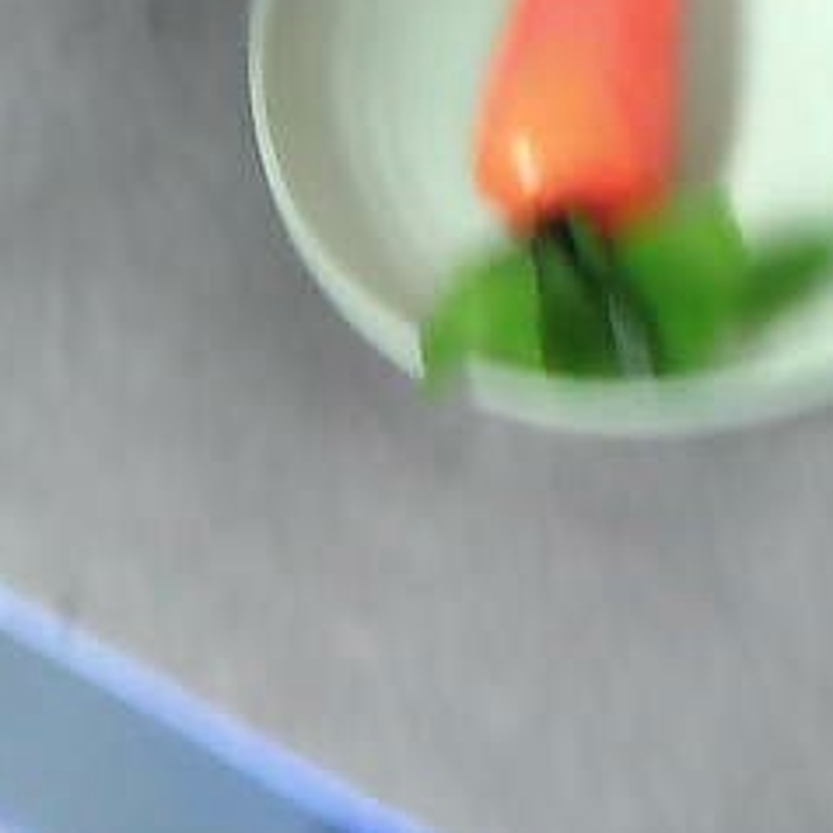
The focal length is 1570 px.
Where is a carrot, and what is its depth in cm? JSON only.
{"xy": [582, 82], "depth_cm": 30.2}
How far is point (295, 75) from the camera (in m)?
0.360
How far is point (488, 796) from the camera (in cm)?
32.8
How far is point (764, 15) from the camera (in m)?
0.333
